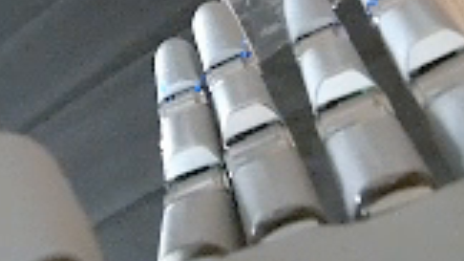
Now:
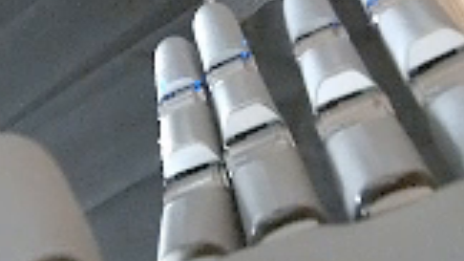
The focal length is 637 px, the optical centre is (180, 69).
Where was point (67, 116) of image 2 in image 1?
[79, 124]
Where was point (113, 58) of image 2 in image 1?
[124, 68]
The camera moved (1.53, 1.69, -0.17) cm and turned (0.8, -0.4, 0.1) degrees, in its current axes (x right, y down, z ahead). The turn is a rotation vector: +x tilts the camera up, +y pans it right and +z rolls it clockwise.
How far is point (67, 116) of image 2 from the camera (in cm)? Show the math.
Match in image 1: (79, 124)
Lens distortion: small, but non-square pixels can throw off triangulation
Depth by eye ~ 58.8 cm
